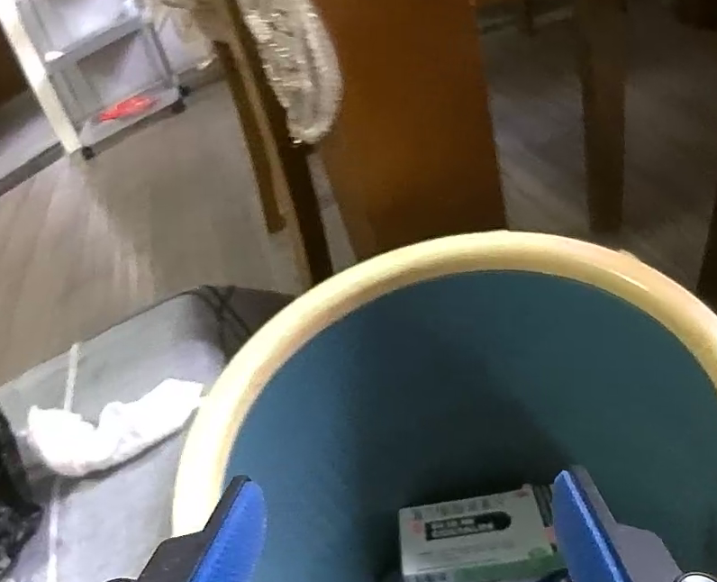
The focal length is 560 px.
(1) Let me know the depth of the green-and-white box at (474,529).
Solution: around 36.8 centimeters
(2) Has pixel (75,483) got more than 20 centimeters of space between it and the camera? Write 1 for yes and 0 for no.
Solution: 1
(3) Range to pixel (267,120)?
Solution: around 44.3 centimeters
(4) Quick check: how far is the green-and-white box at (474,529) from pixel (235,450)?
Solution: around 20.5 centimeters
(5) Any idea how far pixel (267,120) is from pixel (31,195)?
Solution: around 136.7 centimeters
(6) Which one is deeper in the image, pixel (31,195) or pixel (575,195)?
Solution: pixel (31,195)
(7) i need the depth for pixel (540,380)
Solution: around 33.0 centimeters
